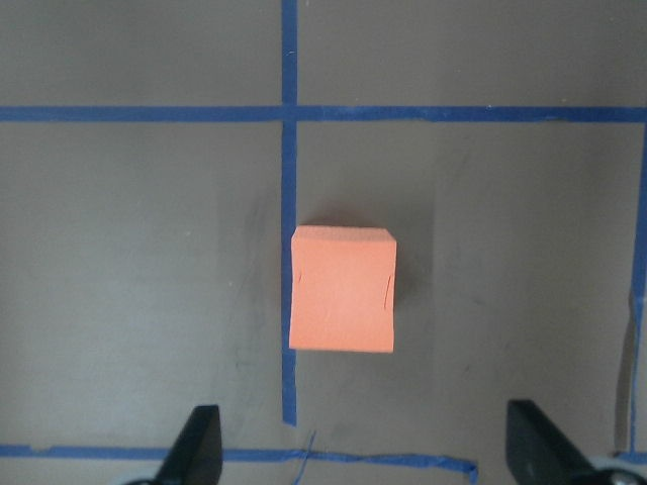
[INFO] distance camera to the spot at pixel (560, 151): 302 mm.
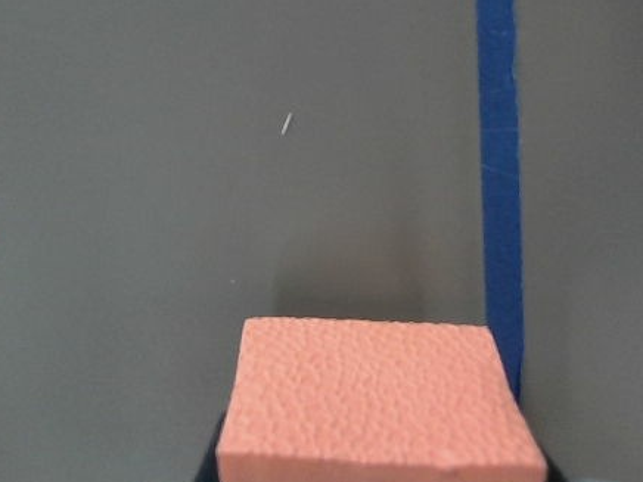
[INFO] distance camera to the spot at pixel (406, 291): 183 mm.
